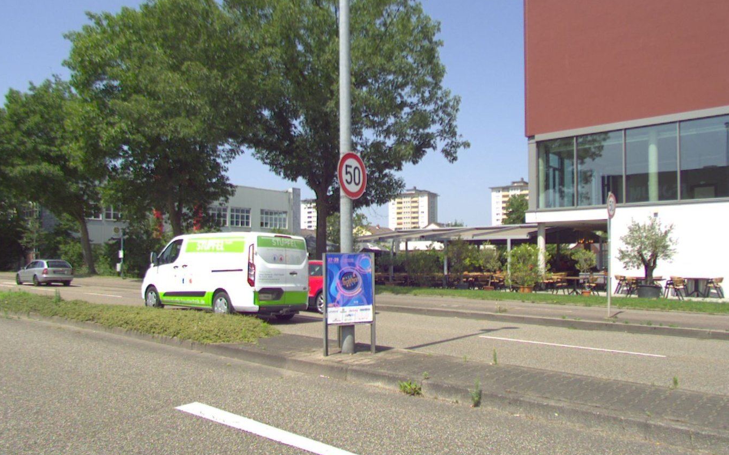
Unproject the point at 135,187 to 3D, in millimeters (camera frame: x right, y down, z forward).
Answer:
(-13690, -2349, 31956)

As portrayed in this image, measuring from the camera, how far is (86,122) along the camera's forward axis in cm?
2591

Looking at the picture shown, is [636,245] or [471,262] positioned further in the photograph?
[471,262]

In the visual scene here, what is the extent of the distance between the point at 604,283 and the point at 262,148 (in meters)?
17.0

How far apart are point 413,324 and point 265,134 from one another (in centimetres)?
1204

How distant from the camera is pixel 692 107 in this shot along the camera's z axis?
21.6 meters

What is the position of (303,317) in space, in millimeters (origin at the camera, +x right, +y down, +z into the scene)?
(-1190, 1725, 10444)

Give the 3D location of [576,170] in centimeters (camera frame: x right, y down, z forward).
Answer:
(956, -249, 2443)

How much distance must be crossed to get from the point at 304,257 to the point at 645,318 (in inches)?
337

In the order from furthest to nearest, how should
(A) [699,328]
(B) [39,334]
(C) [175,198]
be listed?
1. (C) [175,198]
2. (A) [699,328]
3. (B) [39,334]

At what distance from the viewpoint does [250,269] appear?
35.6 ft

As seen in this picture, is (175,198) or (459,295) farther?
(175,198)

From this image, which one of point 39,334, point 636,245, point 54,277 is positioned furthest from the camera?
point 54,277

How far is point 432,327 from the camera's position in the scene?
1219 cm

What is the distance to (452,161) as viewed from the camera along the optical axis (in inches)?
900

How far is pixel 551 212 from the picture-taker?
2500 centimetres

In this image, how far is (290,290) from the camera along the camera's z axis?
10.3m

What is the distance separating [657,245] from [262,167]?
1808 cm

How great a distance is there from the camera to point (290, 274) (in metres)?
10.3

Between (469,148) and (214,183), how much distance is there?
1871cm

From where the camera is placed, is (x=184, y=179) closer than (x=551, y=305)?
No

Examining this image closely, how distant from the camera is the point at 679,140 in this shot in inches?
864

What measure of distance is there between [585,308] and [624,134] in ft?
36.1
